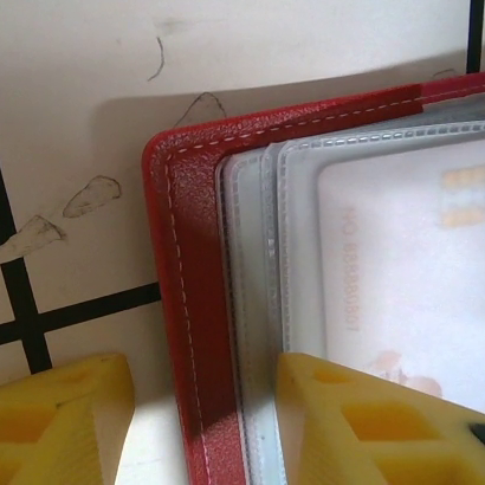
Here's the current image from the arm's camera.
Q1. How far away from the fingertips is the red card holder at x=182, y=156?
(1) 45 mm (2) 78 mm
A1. (1)

